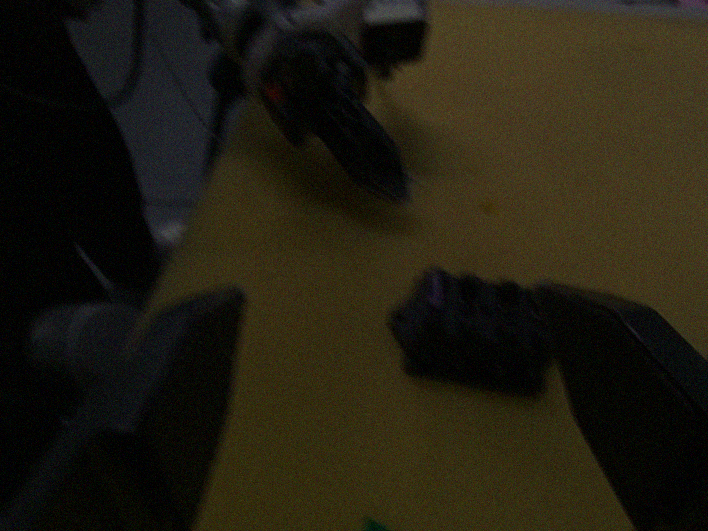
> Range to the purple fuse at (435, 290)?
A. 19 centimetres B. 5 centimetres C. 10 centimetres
A
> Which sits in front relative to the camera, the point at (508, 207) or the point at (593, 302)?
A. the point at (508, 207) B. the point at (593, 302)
B
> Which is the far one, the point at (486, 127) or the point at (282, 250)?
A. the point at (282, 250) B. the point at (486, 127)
B
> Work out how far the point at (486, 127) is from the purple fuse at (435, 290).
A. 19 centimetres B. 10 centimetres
A
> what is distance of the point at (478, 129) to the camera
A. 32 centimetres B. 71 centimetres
A
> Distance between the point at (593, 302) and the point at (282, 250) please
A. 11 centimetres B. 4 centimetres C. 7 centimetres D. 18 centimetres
D
